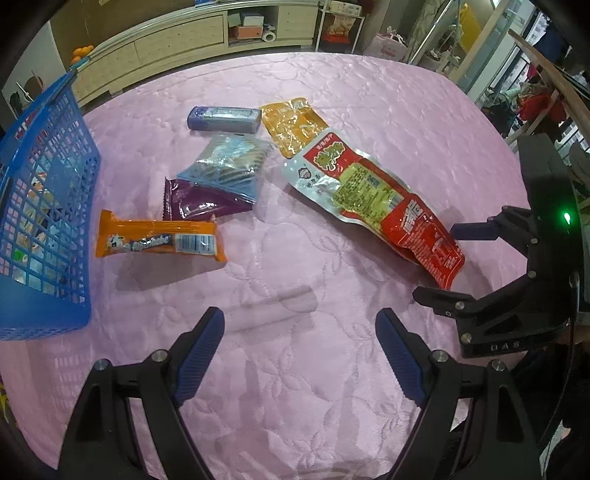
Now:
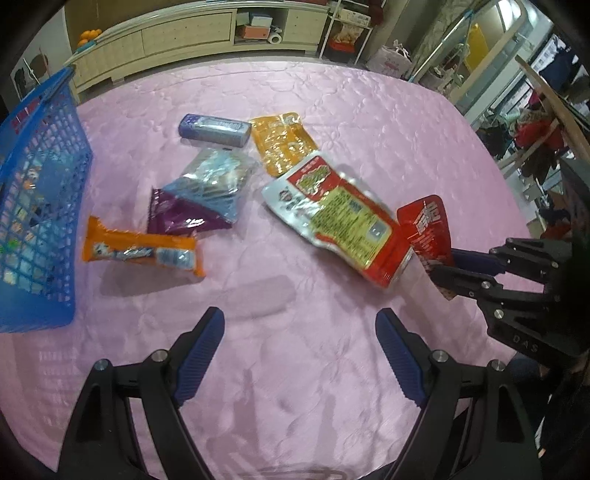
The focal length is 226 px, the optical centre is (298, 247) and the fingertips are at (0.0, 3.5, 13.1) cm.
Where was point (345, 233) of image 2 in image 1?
[368, 208]
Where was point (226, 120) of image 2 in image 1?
[235, 108]
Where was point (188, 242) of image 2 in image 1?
[208, 226]
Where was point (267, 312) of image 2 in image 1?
[295, 293]
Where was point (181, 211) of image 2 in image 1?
[198, 197]
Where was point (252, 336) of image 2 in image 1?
[280, 319]
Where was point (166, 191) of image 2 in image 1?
[180, 180]
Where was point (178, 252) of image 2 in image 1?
[197, 237]
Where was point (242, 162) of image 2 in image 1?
[256, 145]
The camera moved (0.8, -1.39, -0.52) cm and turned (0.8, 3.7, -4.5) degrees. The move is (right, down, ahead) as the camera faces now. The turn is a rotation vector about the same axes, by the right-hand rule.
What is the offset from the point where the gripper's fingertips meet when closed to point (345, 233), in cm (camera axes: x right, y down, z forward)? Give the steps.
In image 1: (368, 208)
Lens distortion: too large to triangulate
Depth ≈ 18.7 cm
Right of the camera = (x - centre x) * depth / focal length = (345 - 298) * 18.7 / 226 = 3.9 cm
Down from the camera = (y - centre y) * depth / focal length = (233 - 247) * 18.7 / 226 = -1.2 cm
From the fingertips = (right, down, depth) - fingertips = (3.9, -1.2, 18.7) - (0.0, 3.5, 13.1) = (3.9, -4.7, 5.6) cm
Between the fingers? no
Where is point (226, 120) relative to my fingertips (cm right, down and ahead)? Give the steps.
In image 1: (235, 108)
Lens distortion: too large to triangulate
Depth ≈ 19.0 cm
Right of the camera ≈ -7.1 cm
Down from the camera ≈ -12.6 cm
From the fingertips = (right, down, depth) - fingertips = (-7.1, -12.6, 19.0) - (0.0, 3.5, 13.1) = (-7.1, -16.1, 5.9) cm
Between the fingers? no
